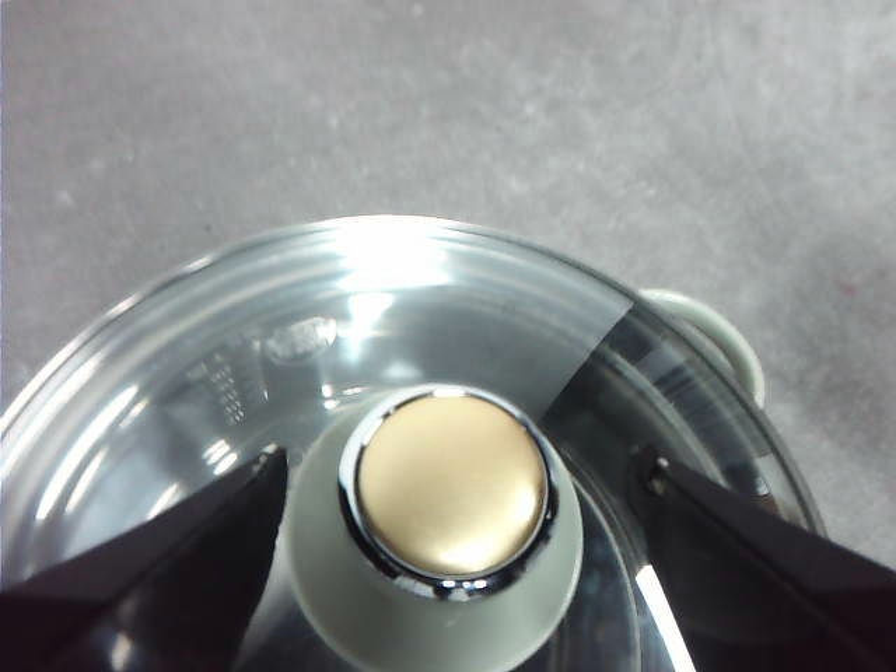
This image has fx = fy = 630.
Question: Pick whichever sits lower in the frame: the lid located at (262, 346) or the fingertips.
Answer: The fingertips are lower in the frame.

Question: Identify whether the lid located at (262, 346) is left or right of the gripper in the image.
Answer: Easy: left.

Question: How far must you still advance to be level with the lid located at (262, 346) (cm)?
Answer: Close to 9.4 cm.

